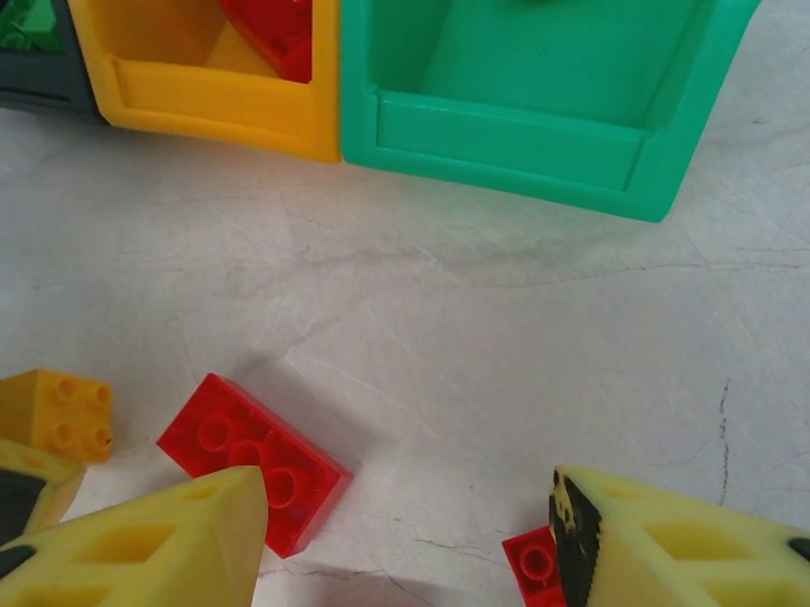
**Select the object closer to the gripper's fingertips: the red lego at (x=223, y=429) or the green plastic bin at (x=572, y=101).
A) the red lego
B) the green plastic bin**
A

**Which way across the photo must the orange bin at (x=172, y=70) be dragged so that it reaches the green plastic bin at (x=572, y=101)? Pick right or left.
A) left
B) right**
B

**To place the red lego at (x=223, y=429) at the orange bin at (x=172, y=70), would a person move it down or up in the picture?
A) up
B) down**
A

